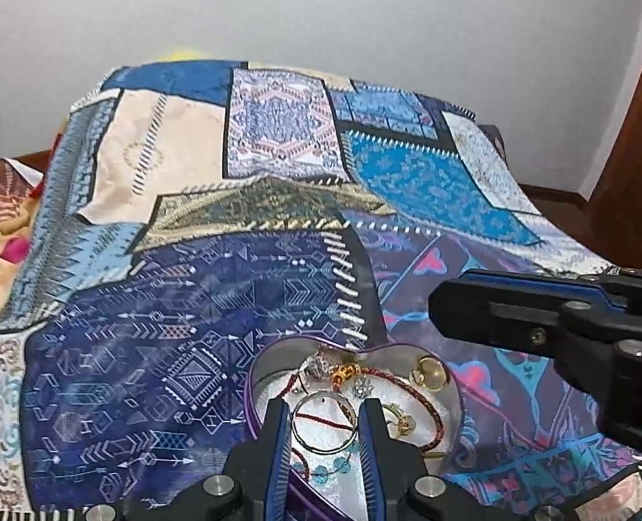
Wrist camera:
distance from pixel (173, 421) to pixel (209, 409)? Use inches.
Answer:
distance from pixel (173, 421) to pixel (209, 409) is roughly 0.7 inches
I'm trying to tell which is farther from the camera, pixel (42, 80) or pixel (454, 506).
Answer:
Ranking pixel (42, 80) and pixel (454, 506) by depth, the farther comes out as pixel (42, 80).
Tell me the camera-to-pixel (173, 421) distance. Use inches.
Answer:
The distance from the camera to pixel (173, 421) is 6.3 inches.
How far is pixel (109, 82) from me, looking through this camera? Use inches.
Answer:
Measured from the camera, pixel (109, 82) is 19.8 inches away.
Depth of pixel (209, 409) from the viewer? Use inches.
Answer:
Looking through the camera, pixel (209, 409) is about 6.6 inches away.
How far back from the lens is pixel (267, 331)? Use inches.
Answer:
The distance between the lens and pixel (267, 331) is 8.3 inches.
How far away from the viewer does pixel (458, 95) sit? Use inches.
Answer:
Seen from the camera, pixel (458, 95) lies at a depth of 56.8 inches.
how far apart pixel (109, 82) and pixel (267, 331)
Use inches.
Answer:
The estimated distance from pixel (267, 331) to pixel (109, 82) is 20.9 inches.
